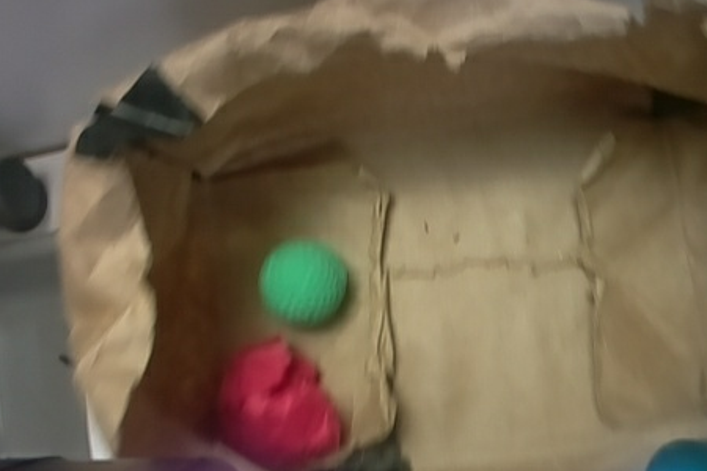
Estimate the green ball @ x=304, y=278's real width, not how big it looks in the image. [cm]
About 4.0 centimeters, judging by the image.

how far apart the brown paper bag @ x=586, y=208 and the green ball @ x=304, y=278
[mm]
The distance is about 142 millimeters.

